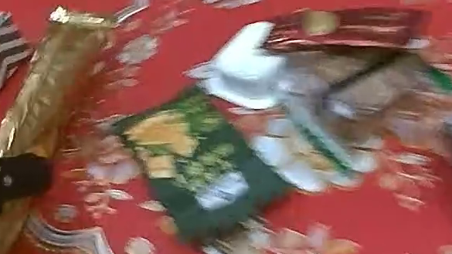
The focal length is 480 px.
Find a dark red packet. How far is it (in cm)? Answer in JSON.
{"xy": [343, 25], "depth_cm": 22.0}
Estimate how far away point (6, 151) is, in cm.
23.1
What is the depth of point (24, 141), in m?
0.237
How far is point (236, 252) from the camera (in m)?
0.196
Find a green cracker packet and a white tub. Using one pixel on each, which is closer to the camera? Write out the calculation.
Green cracker packet: pixel (205, 165), depth ~ 21.5 cm
White tub: pixel (246, 69), depth ~ 24.1 cm
Depths: 21.5 < 24.1
Answer: green cracker packet
